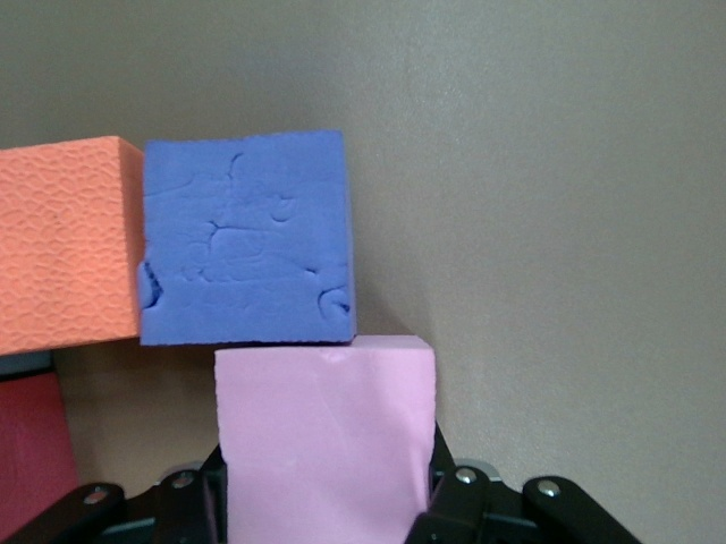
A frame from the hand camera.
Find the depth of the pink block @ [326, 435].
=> ~4.6 in
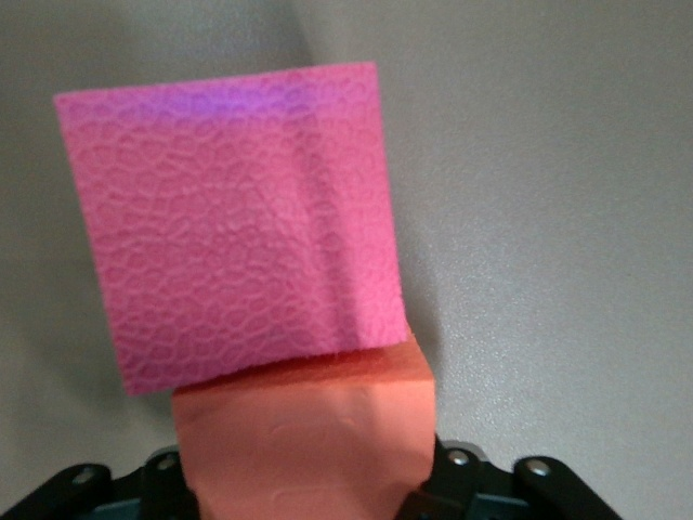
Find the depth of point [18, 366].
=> ~5.9 in
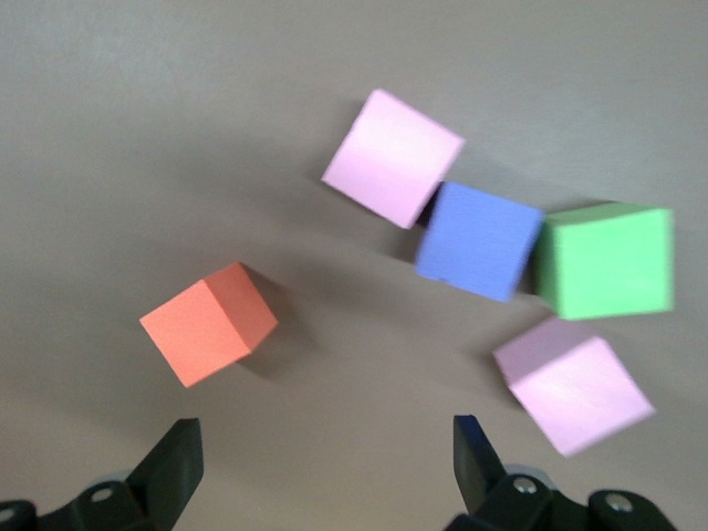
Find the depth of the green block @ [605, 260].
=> ~9.8 in
